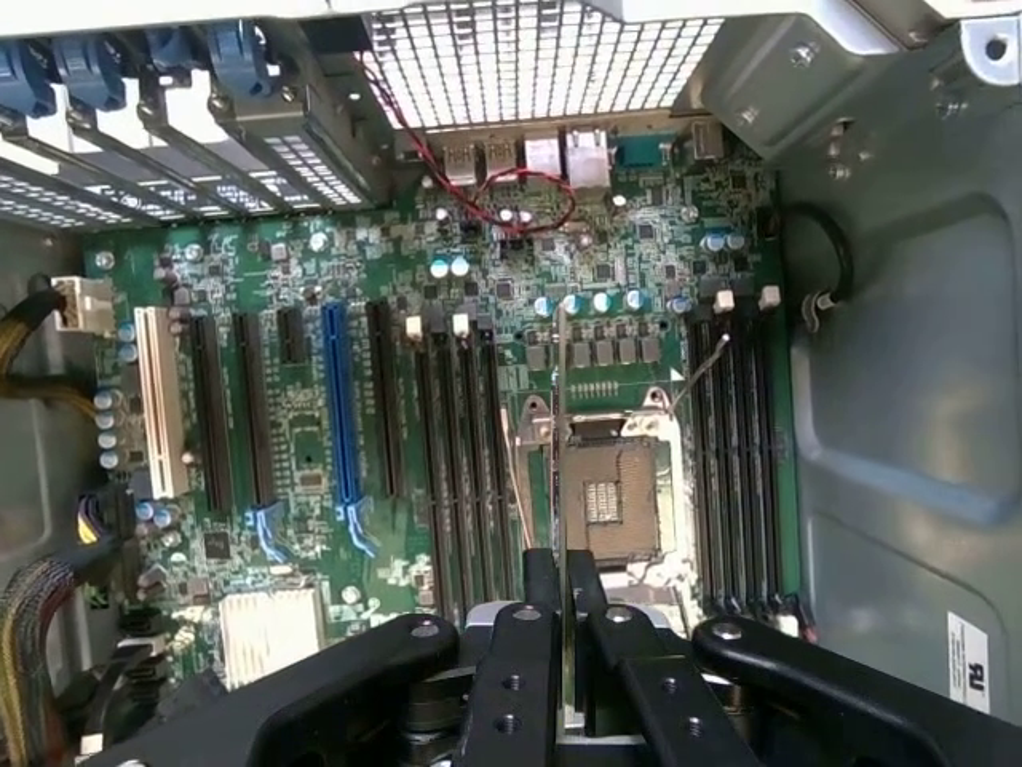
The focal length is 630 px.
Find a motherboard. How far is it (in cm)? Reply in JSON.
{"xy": [324, 403], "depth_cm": 29.5}
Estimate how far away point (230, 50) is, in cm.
16.3
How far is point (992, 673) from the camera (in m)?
0.18
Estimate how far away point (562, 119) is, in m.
0.25
